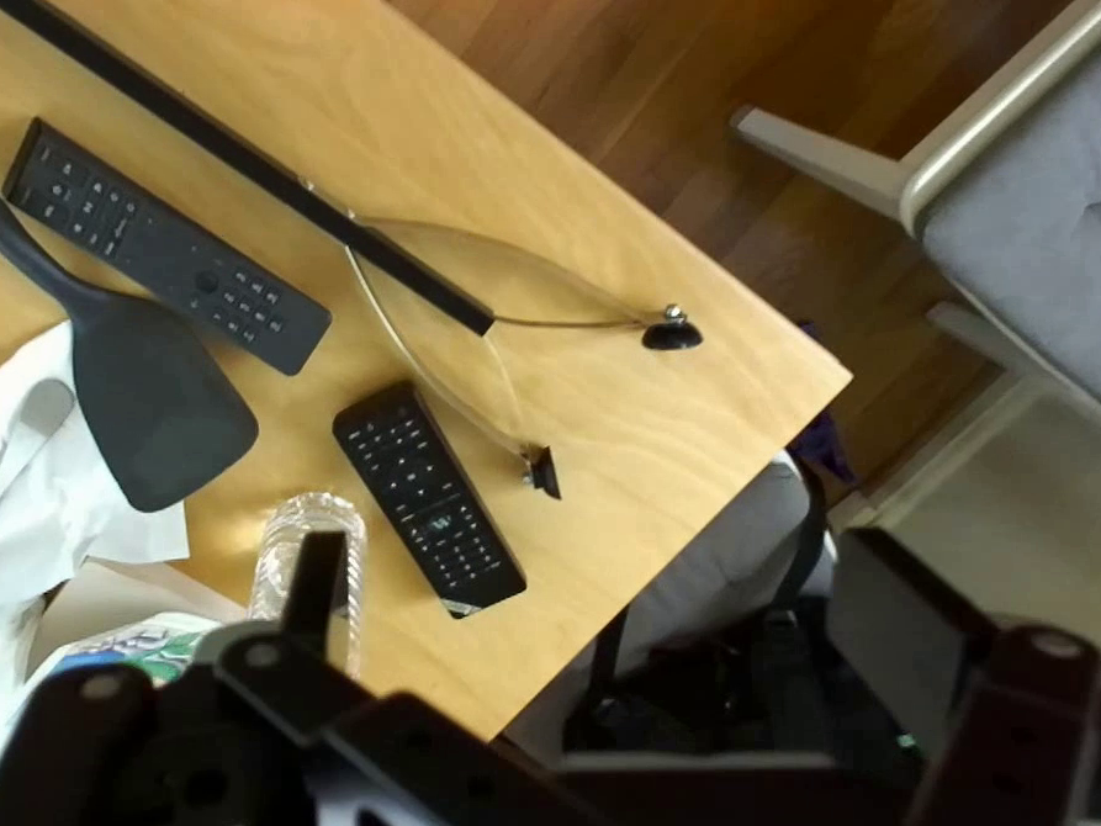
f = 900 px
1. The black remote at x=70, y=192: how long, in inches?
7.0 in
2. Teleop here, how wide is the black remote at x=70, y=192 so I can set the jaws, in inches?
1.7 in
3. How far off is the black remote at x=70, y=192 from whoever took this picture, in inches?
18.3 in
